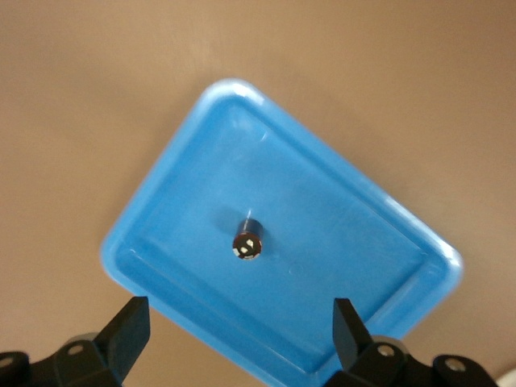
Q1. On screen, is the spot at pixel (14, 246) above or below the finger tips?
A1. above

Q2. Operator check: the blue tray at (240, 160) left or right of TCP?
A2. left

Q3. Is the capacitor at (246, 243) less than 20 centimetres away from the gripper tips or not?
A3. yes

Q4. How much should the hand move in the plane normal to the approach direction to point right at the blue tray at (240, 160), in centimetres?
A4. 1 centimetre left, then 9 centimetres up

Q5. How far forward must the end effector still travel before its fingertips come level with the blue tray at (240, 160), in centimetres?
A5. about 18 centimetres

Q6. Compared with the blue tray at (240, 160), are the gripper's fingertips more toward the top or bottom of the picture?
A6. bottom

